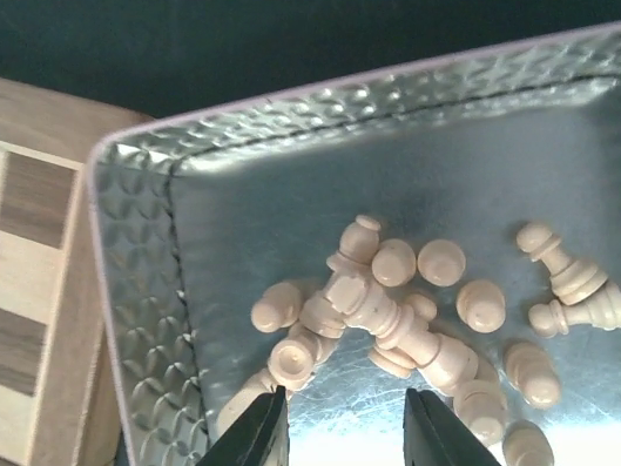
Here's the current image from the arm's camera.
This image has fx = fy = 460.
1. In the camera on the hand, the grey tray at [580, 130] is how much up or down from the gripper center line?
up 4.3 cm
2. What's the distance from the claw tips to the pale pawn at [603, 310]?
9.4 cm
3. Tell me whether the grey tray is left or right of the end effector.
right
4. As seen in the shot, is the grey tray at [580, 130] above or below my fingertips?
above
